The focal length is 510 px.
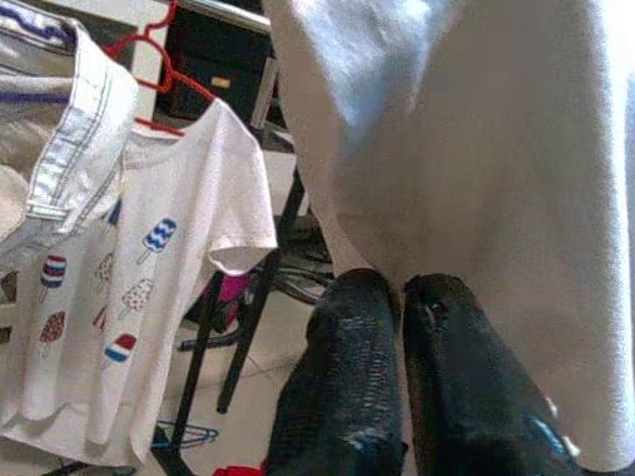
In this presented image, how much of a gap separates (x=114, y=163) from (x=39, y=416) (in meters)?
0.511

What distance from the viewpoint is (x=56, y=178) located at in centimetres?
48.8

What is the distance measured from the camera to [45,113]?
0.524 m

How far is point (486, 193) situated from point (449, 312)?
1.10 inches

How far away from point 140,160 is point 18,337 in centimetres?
34.1

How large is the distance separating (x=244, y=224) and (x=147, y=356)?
27.5 cm

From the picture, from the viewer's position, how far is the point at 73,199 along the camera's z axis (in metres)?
0.507

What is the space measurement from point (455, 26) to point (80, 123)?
0.471 metres

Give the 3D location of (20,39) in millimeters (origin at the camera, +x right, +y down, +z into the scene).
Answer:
(-278, -186, 502)

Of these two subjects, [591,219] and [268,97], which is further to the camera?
[268,97]

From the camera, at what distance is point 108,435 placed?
0.847 m

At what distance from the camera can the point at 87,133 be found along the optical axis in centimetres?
48.8

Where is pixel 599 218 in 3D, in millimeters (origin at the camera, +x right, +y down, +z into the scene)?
(48, -3, 84)

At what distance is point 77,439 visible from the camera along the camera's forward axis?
861 mm

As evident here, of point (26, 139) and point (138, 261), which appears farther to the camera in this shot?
point (138, 261)

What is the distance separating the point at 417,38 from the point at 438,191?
0.089 ft

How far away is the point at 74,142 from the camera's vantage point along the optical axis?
486mm

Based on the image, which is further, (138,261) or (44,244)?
(138,261)

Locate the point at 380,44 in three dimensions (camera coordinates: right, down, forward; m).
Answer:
(0.010, -0.030, 0.078)

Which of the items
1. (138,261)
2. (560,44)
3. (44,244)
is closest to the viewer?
(560,44)

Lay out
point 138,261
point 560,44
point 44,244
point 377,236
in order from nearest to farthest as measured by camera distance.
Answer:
point 560,44
point 377,236
point 44,244
point 138,261

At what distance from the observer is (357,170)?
3.52 inches

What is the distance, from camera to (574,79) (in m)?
0.078
